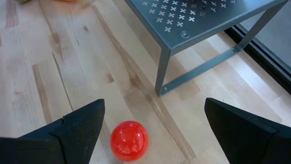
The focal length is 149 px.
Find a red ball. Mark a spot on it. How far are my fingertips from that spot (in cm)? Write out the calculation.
Where the fingertips would meet: pixel (158, 106), depth ≈ 10.9 cm
Red ball: pixel (129, 141), depth ≈ 19.3 cm
Ahead = object depth − fingertip depth = 19.3 − 10.9 = 8.4 cm
Right of the fingertips ≈ -2.9 cm
Down from the fingertips ≈ 5.9 cm
Total distance = √(ahead² + right² + down²) = √(8.4² + (-2.9)² + 5.9²) = 10.7 cm
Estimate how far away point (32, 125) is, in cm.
24.1
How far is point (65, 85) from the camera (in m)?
0.273
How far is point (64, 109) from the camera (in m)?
0.253
